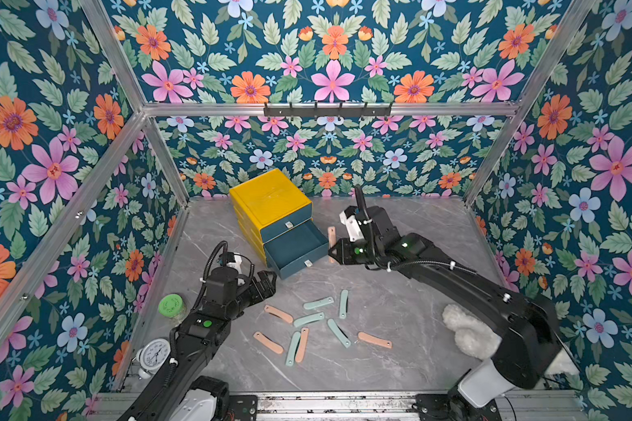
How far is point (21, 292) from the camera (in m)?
0.54
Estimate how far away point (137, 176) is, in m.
0.96
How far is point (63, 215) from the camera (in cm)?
65.4
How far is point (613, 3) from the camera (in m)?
0.68
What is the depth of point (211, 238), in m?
1.10
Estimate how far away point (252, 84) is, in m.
0.90
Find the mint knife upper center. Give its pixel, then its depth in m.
(329, 300), 0.940 m
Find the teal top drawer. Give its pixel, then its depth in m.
(282, 225), 0.887 m
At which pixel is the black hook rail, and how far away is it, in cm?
(365, 111), 93.1 cm
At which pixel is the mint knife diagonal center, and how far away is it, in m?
(344, 339), 0.866 m
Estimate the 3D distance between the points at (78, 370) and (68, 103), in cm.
63.6
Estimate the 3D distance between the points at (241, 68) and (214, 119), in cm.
20.9
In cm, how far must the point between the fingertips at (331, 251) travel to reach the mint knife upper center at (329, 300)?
20.7
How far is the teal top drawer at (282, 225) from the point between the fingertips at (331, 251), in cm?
17.2
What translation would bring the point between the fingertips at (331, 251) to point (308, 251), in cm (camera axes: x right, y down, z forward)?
-6.3, 0.8, 7.2
